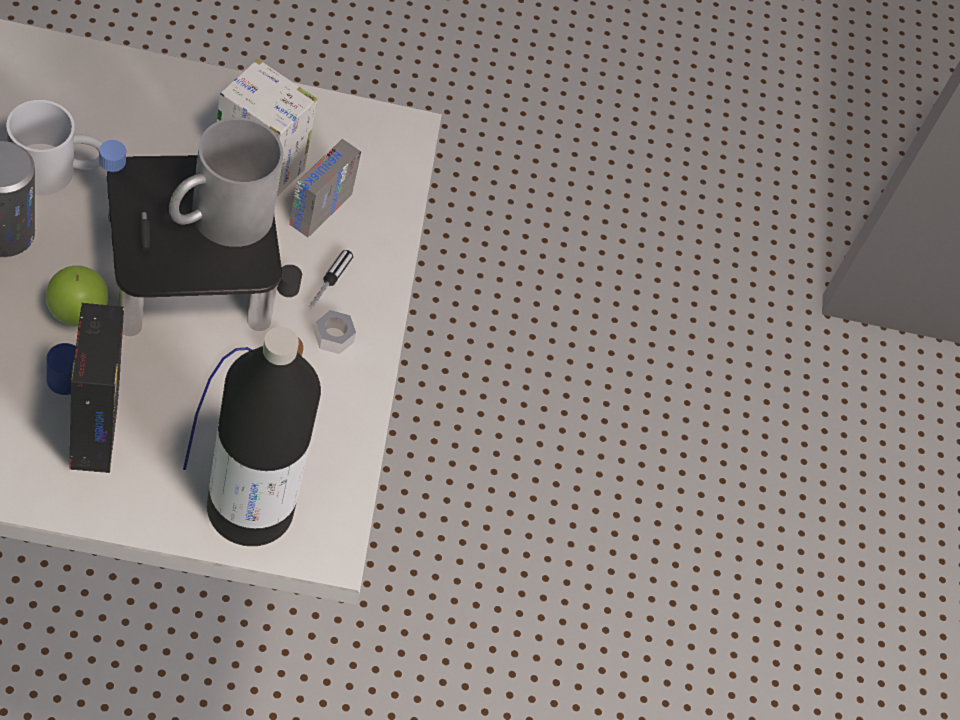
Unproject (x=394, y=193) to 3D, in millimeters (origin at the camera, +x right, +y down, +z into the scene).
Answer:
(-97, -189, 2229)

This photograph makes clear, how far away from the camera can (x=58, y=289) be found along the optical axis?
6.614 feet

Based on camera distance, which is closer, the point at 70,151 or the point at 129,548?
the point at 129,548

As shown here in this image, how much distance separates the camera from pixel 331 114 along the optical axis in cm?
227.3

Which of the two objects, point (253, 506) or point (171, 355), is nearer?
point (253, 506)

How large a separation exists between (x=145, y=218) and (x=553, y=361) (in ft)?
4.47

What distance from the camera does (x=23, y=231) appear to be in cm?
206.0

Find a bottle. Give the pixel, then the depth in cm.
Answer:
(262, 441), 178.5 cm

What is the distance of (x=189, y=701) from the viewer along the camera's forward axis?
112.78 inches

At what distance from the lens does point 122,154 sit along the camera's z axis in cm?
205.8

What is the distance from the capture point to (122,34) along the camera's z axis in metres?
3.51

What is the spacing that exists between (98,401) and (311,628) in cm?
116.8

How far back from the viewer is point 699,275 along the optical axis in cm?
345.8

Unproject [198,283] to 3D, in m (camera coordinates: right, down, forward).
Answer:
(-0.288, -0.078, 2.011)

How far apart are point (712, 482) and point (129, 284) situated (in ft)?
4.81

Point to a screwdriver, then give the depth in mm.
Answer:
(334, 273), 2136 mm

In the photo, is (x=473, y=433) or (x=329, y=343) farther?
(x=473, y=433)

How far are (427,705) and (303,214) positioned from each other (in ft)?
3.41

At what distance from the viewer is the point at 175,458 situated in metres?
2.00
